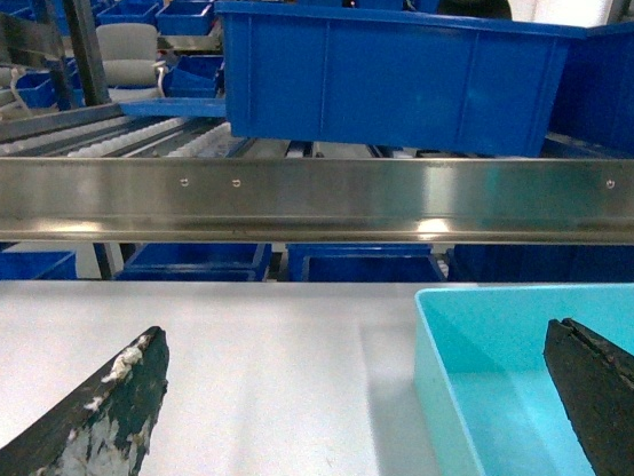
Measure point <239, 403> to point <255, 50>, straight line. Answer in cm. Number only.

43.3

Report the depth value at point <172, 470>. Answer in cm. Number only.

36.5

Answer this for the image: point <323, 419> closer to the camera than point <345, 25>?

yes

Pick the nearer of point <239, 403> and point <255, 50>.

point <239, 403>

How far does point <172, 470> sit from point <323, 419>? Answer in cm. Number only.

12.9

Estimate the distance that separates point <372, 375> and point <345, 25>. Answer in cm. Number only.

42.6

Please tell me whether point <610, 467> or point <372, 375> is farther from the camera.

point <372, 375>

